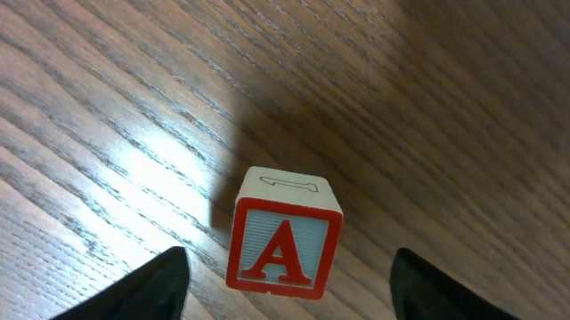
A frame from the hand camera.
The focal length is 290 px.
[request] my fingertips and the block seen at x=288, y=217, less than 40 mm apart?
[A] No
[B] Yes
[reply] B
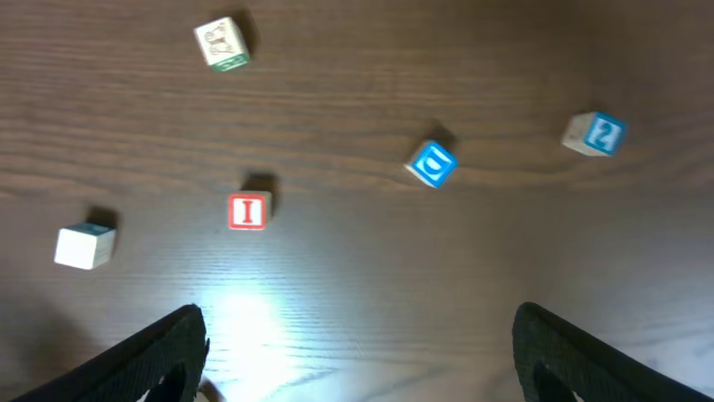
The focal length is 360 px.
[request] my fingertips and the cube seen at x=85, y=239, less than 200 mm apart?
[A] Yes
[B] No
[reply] B
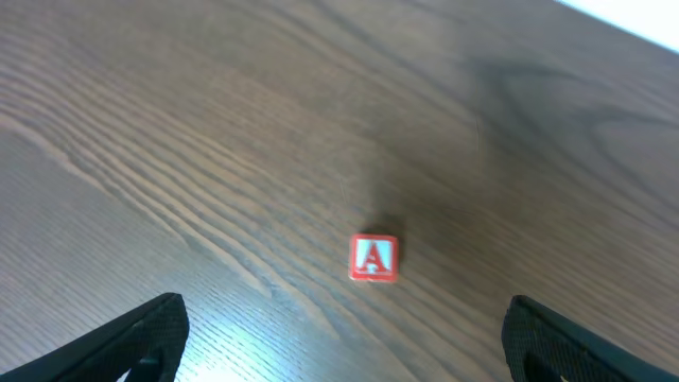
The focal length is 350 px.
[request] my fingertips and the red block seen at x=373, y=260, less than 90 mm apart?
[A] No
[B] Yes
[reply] A
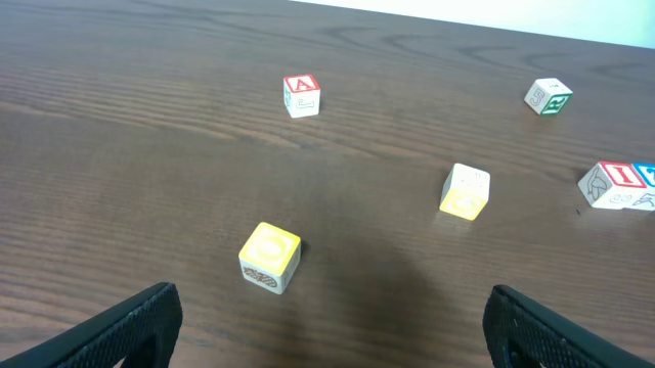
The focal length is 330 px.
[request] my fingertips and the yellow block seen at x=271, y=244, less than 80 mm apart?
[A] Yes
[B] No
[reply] B
